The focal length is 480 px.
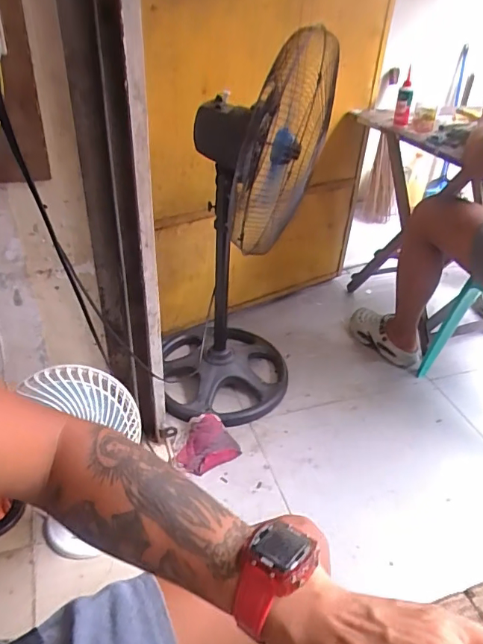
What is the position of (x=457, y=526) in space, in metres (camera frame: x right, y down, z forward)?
(0.523, 0.496, 1.170)

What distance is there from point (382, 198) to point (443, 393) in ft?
4.44

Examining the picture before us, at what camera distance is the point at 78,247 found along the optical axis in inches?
33.63

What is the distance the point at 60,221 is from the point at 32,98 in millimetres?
191

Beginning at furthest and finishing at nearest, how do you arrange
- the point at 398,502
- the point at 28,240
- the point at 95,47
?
the point at 398,502, the point at 28,240, the point at 95,47

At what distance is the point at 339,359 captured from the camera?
64.65 inches

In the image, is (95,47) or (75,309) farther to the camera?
(75,309)

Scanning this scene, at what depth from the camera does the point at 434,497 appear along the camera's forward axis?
1.20 meters

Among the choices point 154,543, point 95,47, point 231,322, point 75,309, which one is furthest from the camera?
point 231,322

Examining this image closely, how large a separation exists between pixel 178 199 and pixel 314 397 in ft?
2.36

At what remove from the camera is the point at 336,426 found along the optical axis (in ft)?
4.51

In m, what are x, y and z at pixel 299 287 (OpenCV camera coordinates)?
(0.238, -0.142, 1.966)

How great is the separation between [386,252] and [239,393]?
71.5 cm

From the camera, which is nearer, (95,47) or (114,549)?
(114,549)

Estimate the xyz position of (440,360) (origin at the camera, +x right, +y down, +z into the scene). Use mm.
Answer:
(659, 127, 1592)

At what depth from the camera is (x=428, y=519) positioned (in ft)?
3.84

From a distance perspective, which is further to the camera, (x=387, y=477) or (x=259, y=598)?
(x=387, y=477)

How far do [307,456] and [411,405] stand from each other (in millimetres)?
377

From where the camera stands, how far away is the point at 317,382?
1.53 m

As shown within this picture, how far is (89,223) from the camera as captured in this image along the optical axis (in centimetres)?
84.8

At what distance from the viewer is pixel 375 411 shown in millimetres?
1435

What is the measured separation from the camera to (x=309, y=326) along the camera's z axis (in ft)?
5.82

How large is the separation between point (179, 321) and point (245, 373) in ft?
1.10
